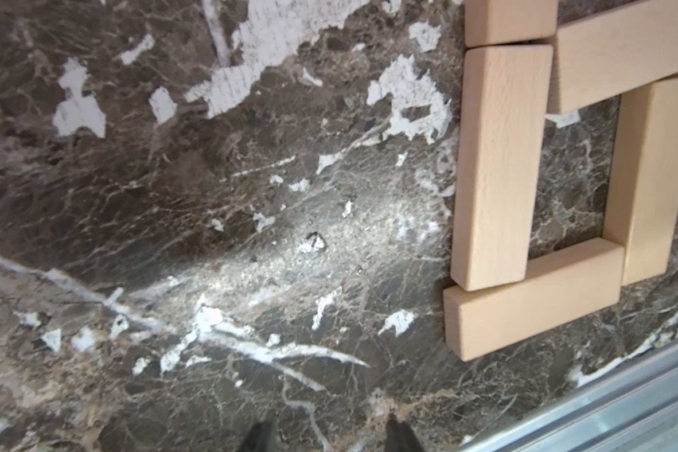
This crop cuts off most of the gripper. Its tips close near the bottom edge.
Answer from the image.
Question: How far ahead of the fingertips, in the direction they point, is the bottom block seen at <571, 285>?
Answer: ~0.088 m

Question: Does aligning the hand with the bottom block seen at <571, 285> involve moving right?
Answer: yep

